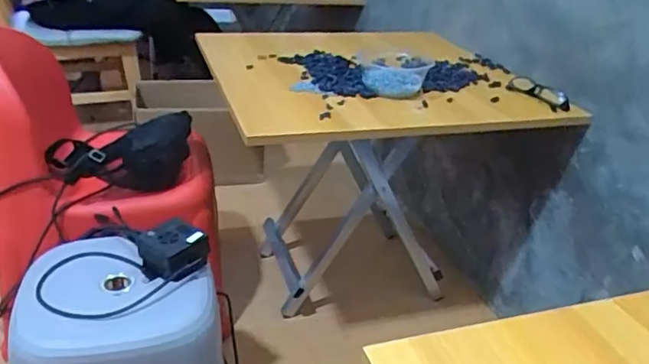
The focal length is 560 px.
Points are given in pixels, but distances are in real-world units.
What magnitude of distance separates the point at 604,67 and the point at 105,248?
3.021 ft

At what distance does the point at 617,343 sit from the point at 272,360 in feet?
2.439

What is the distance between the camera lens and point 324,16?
1982 mm

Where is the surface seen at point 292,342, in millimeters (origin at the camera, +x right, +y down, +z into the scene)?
(-63, 321, 1117)

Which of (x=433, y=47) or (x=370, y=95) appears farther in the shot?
(x=433, y=47)

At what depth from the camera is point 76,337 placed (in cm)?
68.6

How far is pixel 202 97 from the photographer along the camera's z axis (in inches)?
65.86

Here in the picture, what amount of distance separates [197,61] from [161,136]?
3.767 feet

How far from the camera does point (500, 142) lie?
4.229ft

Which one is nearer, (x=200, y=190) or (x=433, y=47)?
(x=200, y=190)

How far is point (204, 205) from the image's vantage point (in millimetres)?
1042

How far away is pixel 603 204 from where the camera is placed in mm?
1016

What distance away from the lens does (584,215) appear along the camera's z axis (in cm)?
105.3

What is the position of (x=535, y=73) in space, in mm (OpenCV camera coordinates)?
(459, -236, 1221)

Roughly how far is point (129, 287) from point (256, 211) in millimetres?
944

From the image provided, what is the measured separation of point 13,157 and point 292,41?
61.3 centimetres

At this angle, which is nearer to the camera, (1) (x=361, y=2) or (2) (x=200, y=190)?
(2) (x=200, y=190)

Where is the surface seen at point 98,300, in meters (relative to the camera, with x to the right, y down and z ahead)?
(-0.304, 0.159, 0.753)

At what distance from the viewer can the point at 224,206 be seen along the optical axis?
5.628ft

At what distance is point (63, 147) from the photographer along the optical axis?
1.064m

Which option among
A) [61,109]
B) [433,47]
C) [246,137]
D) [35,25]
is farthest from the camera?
[35,25]

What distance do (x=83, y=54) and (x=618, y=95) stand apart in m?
1.545

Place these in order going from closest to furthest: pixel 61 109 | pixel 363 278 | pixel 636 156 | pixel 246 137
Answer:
pixel 246 137, pixel 636 156, pixel 61 109, pixel 363 278
